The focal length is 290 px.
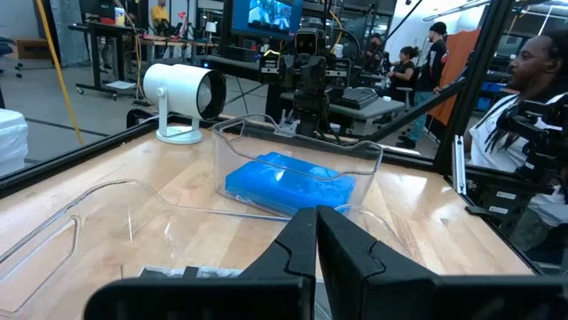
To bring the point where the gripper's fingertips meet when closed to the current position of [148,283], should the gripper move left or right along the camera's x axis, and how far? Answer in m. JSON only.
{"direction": "left", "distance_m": 0.027}

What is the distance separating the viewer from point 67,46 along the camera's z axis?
4083mm

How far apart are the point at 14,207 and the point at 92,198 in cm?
8.4

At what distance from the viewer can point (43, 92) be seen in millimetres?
3304

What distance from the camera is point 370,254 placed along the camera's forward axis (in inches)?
2.64

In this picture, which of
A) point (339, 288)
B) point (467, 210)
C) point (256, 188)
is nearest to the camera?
point (339, 288)

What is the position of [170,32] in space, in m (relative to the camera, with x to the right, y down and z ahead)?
(-1.564, -1.766, 3.865)

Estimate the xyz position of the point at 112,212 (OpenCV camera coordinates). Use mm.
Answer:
(-240, 68, 393)

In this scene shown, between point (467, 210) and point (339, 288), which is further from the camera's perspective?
point (467, 210)

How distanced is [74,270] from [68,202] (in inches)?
5.72

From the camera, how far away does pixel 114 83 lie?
3780 mm

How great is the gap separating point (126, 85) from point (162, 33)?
87.1 centimetres

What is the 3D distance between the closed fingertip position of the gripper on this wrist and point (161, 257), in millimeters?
286

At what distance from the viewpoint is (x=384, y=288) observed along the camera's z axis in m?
0.052

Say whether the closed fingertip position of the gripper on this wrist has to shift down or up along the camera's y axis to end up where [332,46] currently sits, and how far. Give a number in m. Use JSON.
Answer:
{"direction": "up", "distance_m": 0.276}

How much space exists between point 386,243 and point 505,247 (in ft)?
0.727

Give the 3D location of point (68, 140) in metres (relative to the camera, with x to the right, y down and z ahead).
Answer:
(-1.800, -0.190, 2.353)

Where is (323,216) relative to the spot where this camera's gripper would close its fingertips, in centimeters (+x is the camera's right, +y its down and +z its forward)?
(0.2, -0.1, -1.4)

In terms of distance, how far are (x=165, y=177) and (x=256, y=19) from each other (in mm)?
948

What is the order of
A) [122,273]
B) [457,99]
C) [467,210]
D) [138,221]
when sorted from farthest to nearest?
[457,99] > [467,210] > [138,221] > [122,273]

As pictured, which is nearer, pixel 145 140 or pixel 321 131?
pixel 145 140

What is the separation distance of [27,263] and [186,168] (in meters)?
0.287

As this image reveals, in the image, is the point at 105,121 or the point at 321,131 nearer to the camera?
the point at 321,131

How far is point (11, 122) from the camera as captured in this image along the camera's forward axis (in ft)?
4.100

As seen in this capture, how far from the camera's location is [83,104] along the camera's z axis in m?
3.175

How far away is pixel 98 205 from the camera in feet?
1.316

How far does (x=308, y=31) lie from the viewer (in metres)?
0.564
